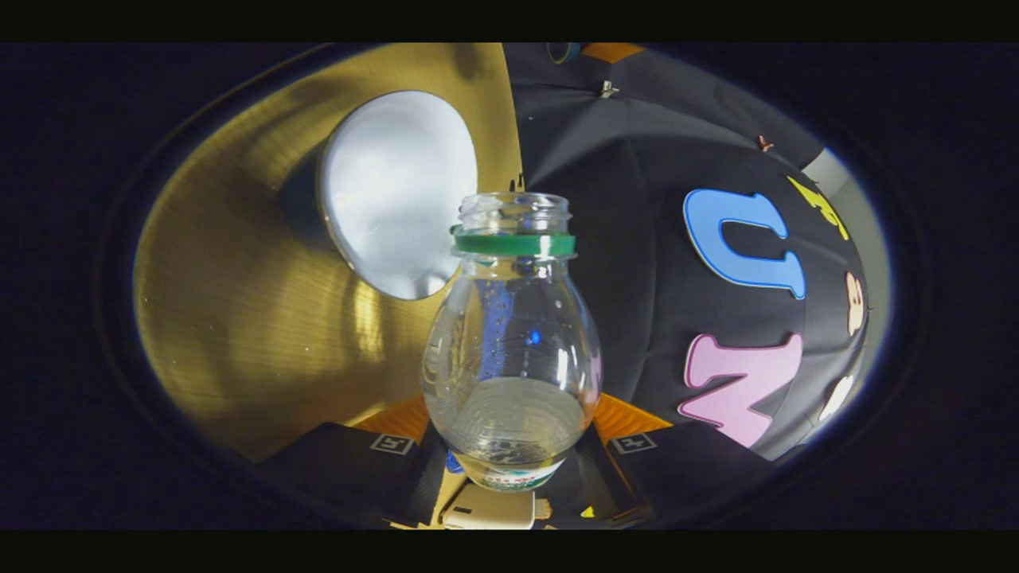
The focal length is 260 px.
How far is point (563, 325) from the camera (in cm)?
8.1
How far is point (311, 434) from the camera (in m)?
0.067
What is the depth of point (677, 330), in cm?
40.0
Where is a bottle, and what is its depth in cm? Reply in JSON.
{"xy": [511, 363], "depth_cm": 7.9}
